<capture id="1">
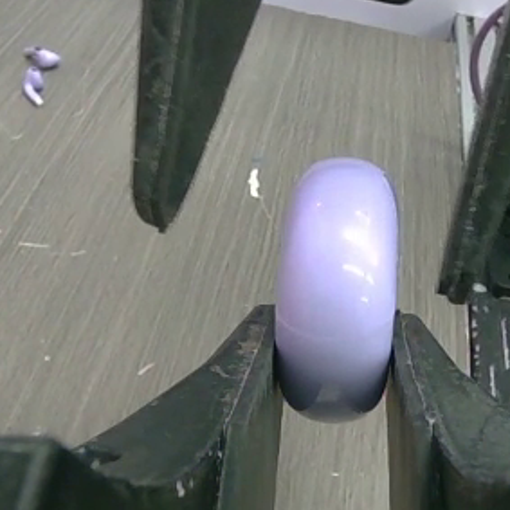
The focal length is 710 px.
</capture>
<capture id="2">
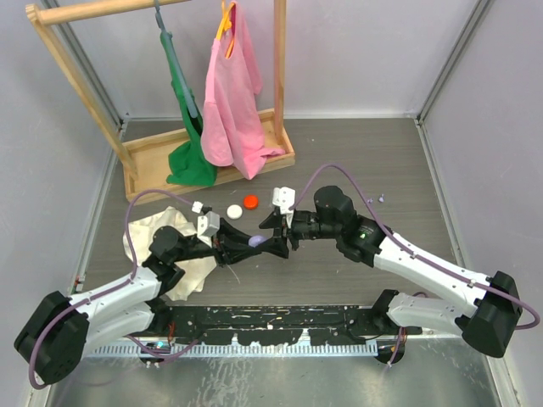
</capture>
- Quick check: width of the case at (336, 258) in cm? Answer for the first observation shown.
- Approx. 2.0 cm
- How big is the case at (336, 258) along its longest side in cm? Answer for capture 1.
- Approx. 4.6 cm
